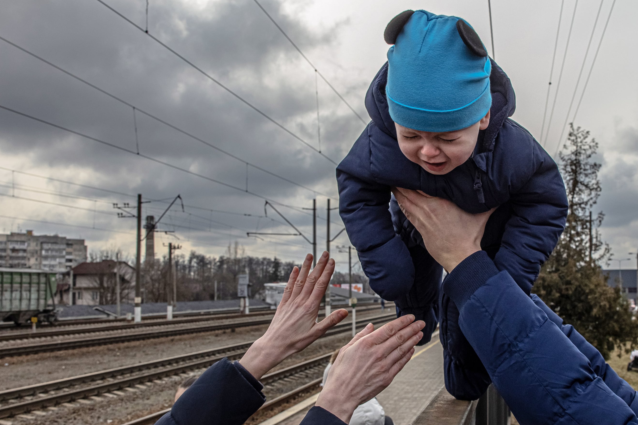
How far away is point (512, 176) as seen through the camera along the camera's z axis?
182 cm

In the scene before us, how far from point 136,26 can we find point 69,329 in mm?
21297

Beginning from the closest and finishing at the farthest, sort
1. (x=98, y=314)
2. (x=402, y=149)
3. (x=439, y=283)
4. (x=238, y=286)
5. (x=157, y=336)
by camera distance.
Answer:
(x=402, y=149), (x=439, y=283), (x=157, y=336), (x=98, y=314), (x=238, y=286)

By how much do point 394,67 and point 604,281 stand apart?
491 inches

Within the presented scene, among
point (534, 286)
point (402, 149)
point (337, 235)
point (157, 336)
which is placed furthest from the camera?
point (157, 336)

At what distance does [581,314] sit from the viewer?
12.1 metres

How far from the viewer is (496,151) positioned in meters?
1.85

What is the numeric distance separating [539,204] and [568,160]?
1457cm

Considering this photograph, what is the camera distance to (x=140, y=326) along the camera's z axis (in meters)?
31.6

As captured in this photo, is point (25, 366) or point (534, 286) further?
point (25, 366)

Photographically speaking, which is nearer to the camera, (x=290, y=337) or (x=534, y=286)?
(x=290, y=337)

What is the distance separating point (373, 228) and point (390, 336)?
37 centimetres

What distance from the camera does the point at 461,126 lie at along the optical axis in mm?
1689

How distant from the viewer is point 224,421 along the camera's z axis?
1.91 m

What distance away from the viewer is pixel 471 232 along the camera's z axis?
170 cm

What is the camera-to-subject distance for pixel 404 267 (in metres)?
2.01

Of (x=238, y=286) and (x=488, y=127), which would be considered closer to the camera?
(x=488, y=127)

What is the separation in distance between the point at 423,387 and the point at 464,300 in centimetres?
1380

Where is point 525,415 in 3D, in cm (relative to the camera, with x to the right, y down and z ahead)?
(43, 42, 124)

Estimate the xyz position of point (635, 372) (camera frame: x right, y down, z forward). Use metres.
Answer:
(10.59, 5.35, 19.61)

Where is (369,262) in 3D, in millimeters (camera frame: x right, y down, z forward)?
(166, 161, 2025)

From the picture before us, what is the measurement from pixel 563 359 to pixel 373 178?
88cm

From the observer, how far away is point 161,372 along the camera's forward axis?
17273 millimetres
